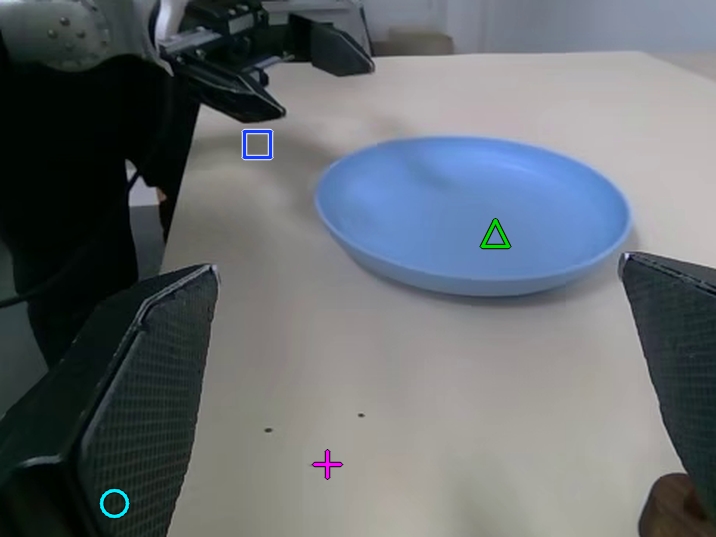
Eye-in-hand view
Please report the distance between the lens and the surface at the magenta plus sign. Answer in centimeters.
21.6 cm.
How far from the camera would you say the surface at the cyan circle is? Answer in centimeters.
6.3 cm.
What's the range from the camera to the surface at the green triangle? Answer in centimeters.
34.8 cm.
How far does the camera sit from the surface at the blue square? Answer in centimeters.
48.3 cm.
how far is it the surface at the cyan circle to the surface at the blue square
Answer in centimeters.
44.3 cm.
